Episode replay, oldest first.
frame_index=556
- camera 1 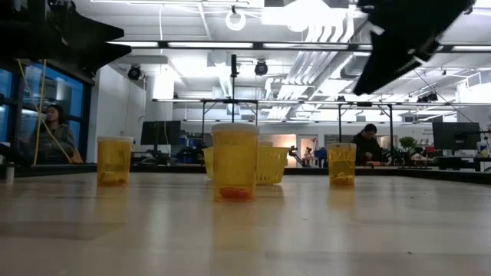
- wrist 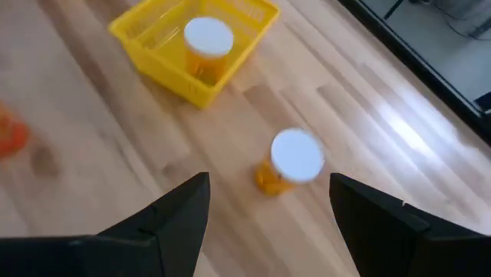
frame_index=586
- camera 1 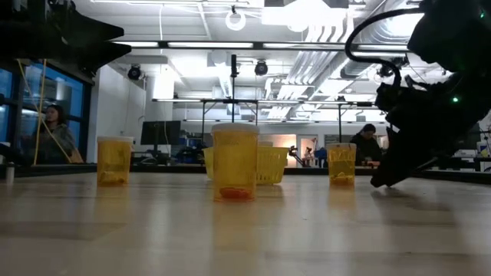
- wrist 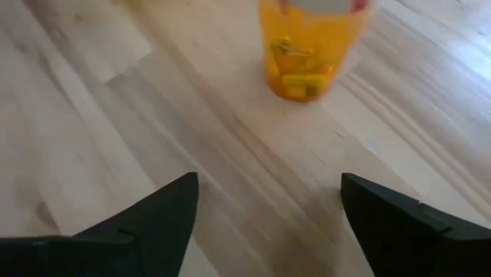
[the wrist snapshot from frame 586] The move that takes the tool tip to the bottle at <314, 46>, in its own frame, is 1.3 cm to the right, 5.5 cm up and 0.1 cm forward.
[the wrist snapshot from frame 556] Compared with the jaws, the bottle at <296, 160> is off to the right.
